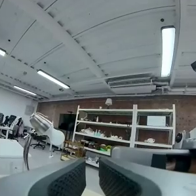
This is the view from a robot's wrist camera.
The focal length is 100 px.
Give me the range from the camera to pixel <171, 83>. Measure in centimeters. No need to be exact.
254

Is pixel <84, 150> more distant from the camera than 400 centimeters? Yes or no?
No

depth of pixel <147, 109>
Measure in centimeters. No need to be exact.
304

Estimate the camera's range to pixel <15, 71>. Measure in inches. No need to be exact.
127

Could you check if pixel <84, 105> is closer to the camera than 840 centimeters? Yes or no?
Yes

